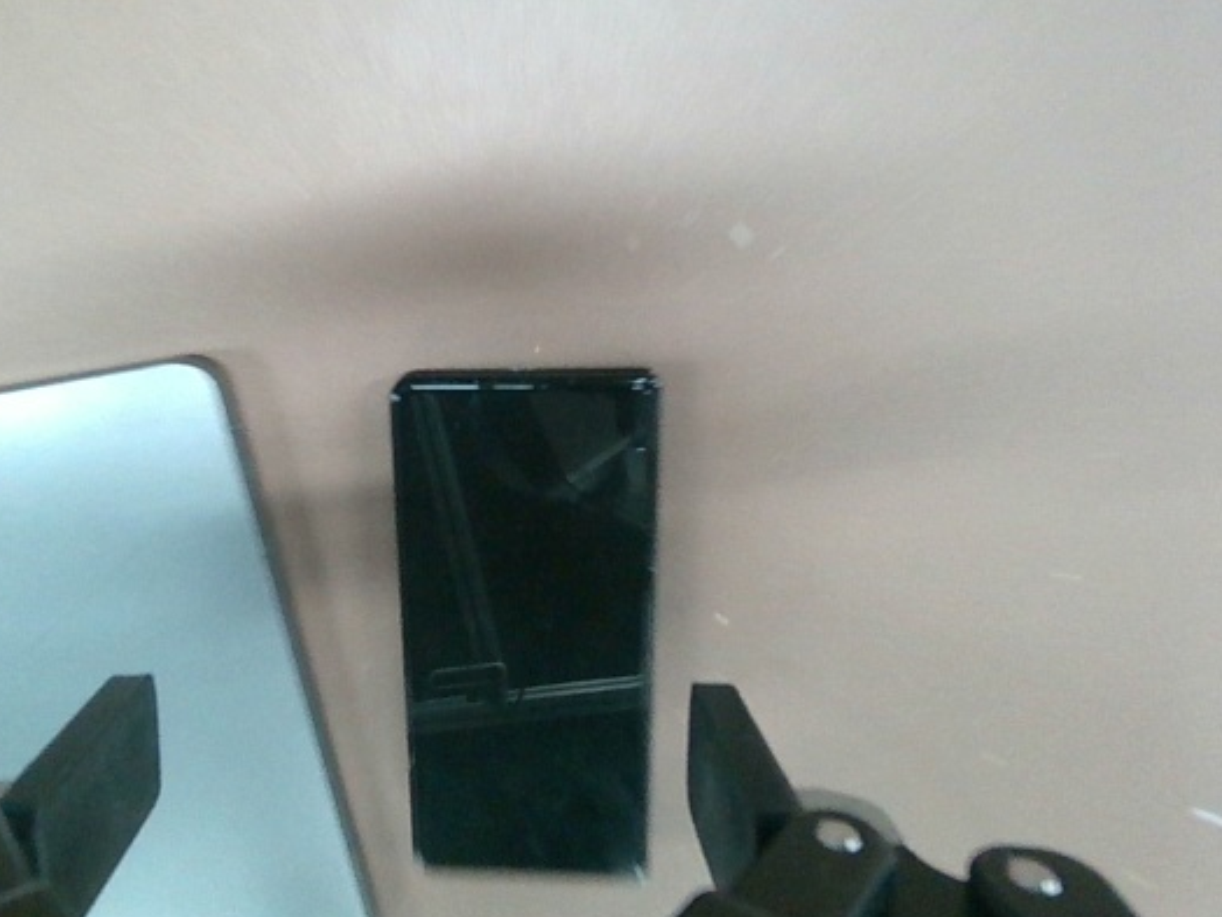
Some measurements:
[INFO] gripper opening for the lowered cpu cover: not visible
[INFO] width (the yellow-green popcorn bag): can't see any yellow-green popcorn bag
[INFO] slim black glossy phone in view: Y
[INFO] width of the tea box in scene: not in this picture
